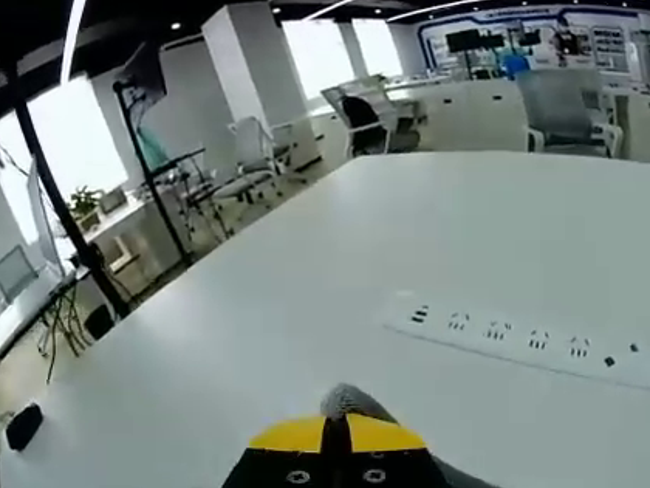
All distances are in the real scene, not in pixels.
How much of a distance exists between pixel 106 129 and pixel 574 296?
4916mm

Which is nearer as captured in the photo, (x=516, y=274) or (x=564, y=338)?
(x=564, y=338)

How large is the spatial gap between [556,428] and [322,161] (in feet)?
14.064

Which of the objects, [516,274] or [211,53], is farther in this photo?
[211,53]

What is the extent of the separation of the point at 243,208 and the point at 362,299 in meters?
3.313

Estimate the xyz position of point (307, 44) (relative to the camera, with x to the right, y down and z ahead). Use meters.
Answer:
(-0.316, -3.543, 5.030)

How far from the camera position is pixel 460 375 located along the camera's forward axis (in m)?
0.244

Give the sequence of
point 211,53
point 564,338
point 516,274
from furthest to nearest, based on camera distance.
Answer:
point 211,53
point 516,274
point 564,338

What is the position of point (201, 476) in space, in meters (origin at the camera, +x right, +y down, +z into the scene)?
(-0.109, 0.199, 0.218)

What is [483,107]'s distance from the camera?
203.8 centimetres

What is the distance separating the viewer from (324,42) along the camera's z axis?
5267 mm

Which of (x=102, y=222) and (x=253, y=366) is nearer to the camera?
(x=253, y=366)

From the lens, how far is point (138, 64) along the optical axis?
1380 millimetres

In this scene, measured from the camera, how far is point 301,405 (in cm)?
26.9

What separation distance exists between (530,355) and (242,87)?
447.0 centimetres

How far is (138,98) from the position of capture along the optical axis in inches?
58.49

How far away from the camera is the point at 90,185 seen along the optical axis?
11.467ft

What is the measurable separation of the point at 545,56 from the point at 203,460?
3.298m

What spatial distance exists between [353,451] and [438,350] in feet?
0.720

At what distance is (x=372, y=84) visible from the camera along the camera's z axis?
247.1 centimetres

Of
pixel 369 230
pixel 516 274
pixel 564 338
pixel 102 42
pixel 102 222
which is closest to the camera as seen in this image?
pixel 564 338

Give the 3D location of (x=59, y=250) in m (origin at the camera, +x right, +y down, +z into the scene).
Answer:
(-0.506, -0.001, 0.475)

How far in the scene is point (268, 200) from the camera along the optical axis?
348.1cm
